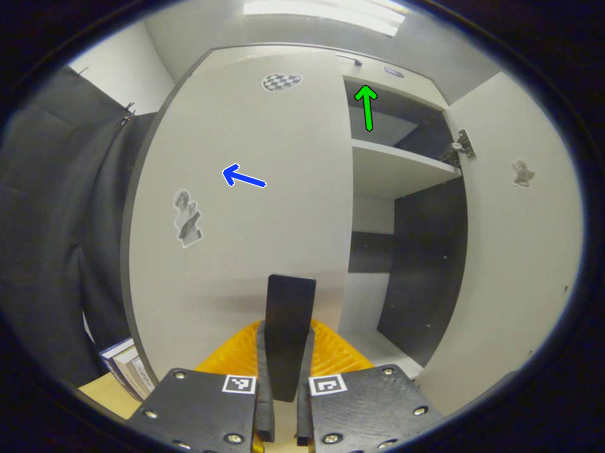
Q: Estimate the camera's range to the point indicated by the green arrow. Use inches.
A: 11.2 in.
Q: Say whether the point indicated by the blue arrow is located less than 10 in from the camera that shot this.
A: Yes.
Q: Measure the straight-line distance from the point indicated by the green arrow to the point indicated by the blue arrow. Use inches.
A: 12.6 in.
